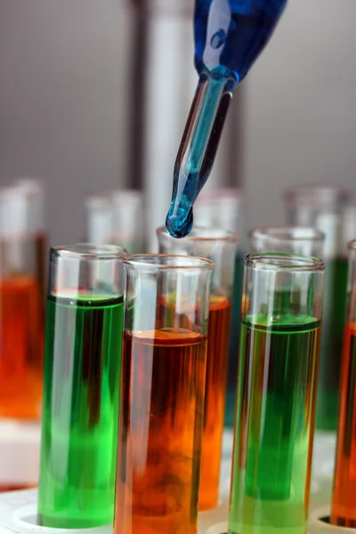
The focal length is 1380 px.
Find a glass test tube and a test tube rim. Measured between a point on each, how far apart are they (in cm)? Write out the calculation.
Glass test tube: pixel (215, 343), depth ≈ 30.2 cm
Test tube rim: pixel (161, 266), depth ≈ 27.1 cm
Difference in the image plane ≈ 2.0 cm
Depth difference = 30.2 − 27.1 = 3.1 cm
Straight-line distance = √(difference in the image plane² + depth difference²) = √(2.0² + 3.1²) = 3.7 cm
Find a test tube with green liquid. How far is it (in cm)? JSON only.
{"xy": [81, 385], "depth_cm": 28.9}
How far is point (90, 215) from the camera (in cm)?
40.6
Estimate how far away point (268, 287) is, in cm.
27.8
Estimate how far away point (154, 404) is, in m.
0.272
